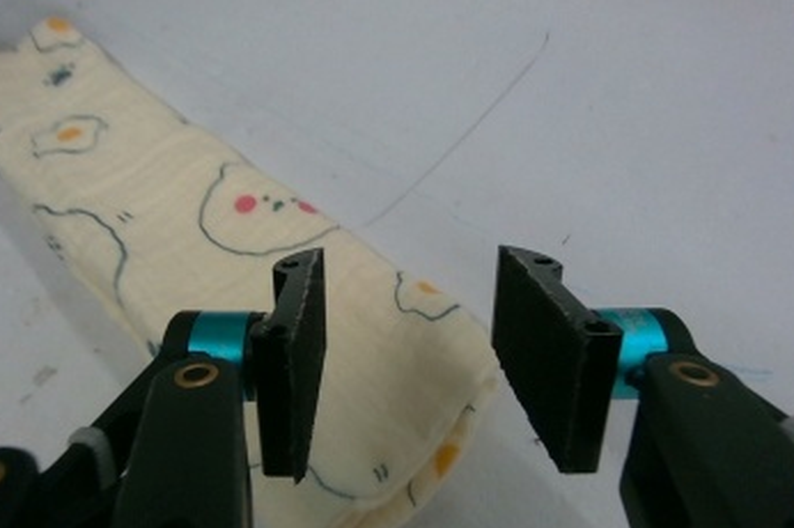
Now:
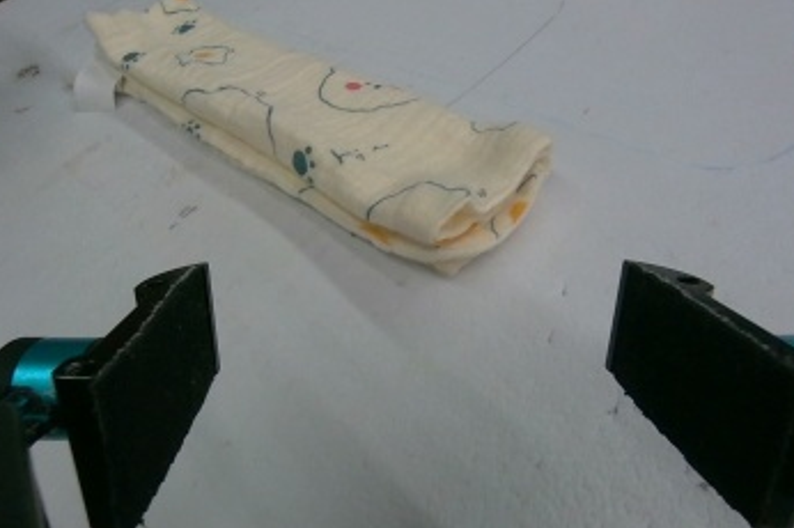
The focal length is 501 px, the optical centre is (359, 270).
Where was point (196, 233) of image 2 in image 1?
[49, 415]
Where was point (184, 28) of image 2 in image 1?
[59, 77]
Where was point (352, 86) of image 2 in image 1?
[244, 203]
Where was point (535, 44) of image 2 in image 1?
[506, 109]
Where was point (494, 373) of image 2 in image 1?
out of view
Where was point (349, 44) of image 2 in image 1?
[268, 95]
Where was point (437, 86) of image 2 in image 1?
[370, 177]
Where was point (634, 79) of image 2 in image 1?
[637, 182]
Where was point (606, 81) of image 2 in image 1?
[598, 184]
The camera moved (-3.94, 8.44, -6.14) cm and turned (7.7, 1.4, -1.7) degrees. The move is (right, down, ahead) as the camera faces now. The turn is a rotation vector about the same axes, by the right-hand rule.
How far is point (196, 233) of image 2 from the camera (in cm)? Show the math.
Same point in image 1: (49, 415)
Lens distortion: small
With the camera's turn undone = (49, 415) rotated by (-7.7, -1.4, 1.7) degrees = (10, 484)
Disparity in y = 484 - 233 = 251 px
Pixels from centre = 484 - 270 = 214 px
Depth = (focal length * move down - pixels from centre * move ahead) / disparity = (501 * 8.44 - 214 * (-6.14)) / 251 = (4228.44 - (-1313.96)) / 251 = 5542.4 / 251 = 22.1 cm
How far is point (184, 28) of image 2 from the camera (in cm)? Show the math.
Same point in image 1: (59, 77)
Lens distortion: small
With the camera's turn undone = (59, 77) rotated by (-7.7, -1.4, 1.7) degrees = (60, 140)
Disparity in x = 60 - 184 = -124 px
Pixels from centre = 60 - 359 = -299 px
Depth = (focal length * move right - pixels from centre * move ahead) / disparity = (501 * (-3.94) - (-299) * (-6.14)) / (-124) = (-1973.94 - 1835.86) / (-124) = -3809.8 / (-124) = 30.7 cm
